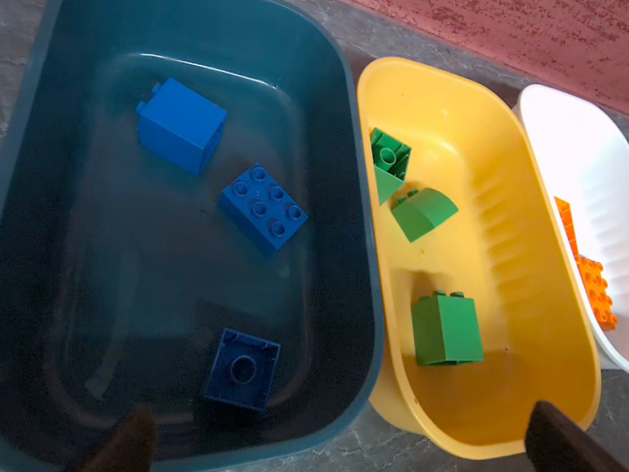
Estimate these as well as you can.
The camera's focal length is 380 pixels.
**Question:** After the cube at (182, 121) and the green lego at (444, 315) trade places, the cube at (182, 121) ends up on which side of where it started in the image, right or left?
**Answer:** Right.

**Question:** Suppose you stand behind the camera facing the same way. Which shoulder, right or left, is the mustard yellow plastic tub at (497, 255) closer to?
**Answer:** Right.

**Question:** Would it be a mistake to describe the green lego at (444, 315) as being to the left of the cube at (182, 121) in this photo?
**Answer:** Yes.

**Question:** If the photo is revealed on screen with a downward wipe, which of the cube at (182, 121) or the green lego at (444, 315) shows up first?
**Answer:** The cube.

